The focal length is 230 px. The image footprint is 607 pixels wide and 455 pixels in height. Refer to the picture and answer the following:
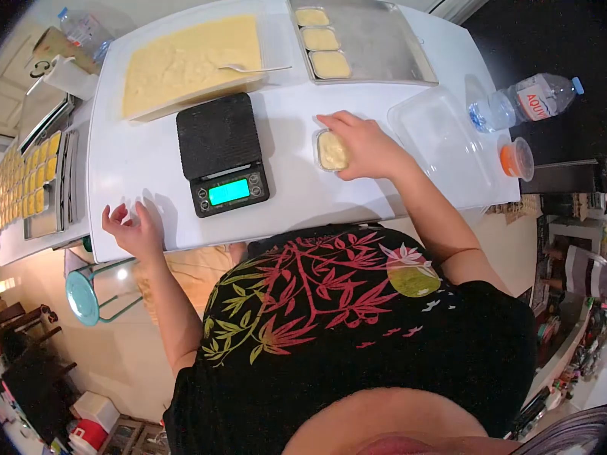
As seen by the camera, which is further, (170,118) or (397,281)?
(170,118)

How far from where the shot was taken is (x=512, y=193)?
0.447 metres

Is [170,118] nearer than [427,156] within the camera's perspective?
Yes

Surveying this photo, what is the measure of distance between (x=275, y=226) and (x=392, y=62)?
456 mm

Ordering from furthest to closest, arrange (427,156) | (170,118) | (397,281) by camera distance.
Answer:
(427,156), (170,118), (397,281)

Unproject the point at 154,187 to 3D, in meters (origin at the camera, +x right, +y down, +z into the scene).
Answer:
(-0.271, -0.076, 0.360)

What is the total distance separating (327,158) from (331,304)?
0.244 metres

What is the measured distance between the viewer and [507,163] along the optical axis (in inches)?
16.47

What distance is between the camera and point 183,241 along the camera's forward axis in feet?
1.217

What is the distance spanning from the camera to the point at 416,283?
20.3cm

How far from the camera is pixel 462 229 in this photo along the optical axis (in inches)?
11.54

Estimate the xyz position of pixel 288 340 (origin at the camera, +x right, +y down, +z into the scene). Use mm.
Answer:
(-13, 98, 187)

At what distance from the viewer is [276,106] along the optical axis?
374 mm

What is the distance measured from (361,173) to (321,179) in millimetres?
82

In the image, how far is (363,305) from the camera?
0.195 metres

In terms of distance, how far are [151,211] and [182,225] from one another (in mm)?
74

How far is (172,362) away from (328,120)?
1.600 ft

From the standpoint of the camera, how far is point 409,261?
22.6cm

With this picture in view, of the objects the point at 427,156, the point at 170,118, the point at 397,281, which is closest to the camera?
the point at 397,281

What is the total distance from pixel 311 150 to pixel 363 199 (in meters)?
0.126

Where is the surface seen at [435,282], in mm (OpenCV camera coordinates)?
(135, 55, 205)

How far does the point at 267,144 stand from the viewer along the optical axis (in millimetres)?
379
